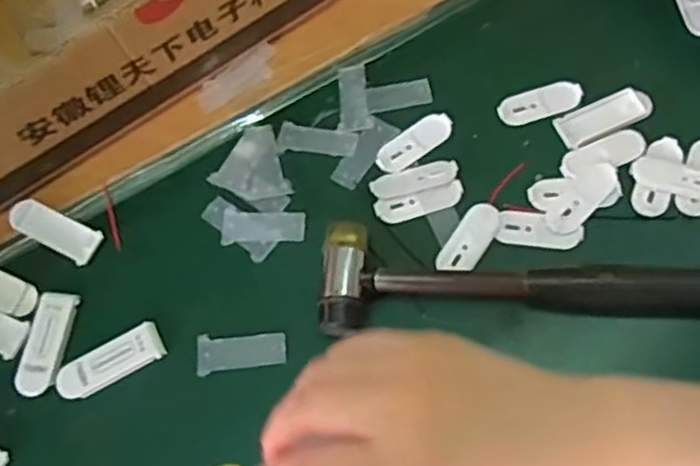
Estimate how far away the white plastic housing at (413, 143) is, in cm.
41.8
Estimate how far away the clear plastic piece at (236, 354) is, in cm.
38.2
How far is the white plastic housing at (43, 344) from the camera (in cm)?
38.6
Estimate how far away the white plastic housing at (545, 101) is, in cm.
42.0
